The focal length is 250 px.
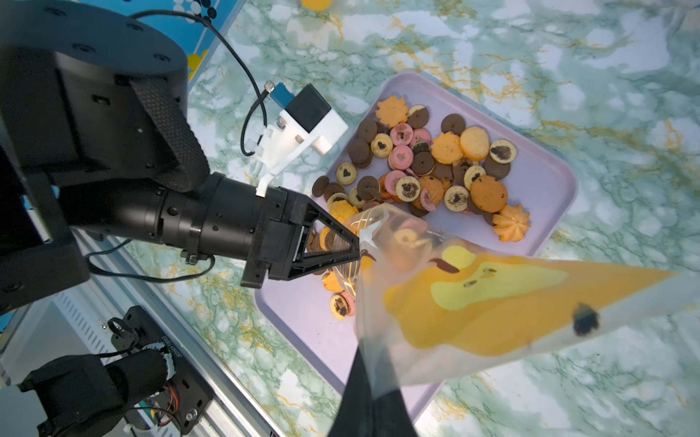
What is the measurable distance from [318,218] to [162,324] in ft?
1.271

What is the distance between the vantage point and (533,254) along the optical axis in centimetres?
29.4

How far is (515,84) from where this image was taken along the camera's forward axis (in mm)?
323

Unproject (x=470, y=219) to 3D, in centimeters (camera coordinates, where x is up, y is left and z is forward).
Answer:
(-0.6, -13.6, 31.2)

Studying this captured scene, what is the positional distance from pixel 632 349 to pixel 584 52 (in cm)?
33.6

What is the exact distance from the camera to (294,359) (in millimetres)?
347

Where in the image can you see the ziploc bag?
[493,303]

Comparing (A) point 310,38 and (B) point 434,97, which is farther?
(A) point 310,38

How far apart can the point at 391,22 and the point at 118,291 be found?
0.620 meters

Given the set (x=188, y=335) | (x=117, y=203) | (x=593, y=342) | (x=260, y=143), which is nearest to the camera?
(x=117, y=203)

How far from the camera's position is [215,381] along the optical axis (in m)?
0.369

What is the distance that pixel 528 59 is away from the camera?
323mm

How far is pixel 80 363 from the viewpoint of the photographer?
0.294m

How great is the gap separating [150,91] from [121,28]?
0.041 meters

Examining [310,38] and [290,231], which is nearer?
[290,231]

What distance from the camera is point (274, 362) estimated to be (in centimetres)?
35.3

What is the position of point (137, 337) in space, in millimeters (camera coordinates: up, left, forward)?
(-182, 358, 385)

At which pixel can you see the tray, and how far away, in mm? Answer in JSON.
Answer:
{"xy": [546, 185], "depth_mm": 300}

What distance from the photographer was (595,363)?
275mm
